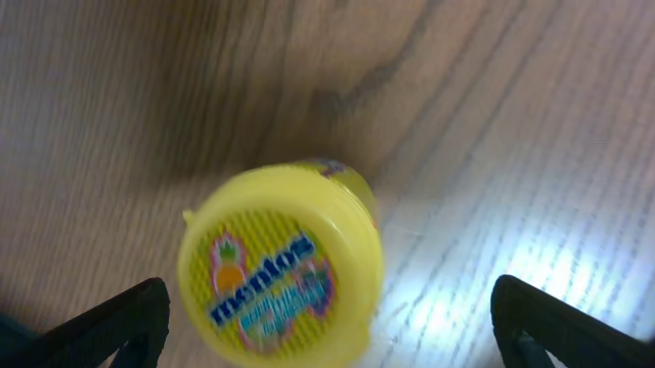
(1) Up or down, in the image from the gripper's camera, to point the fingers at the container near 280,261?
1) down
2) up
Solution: 2
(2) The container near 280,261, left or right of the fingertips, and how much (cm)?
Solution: Left: 1.0 cm.
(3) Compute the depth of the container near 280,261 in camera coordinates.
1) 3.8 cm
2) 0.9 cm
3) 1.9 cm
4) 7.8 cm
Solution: 4
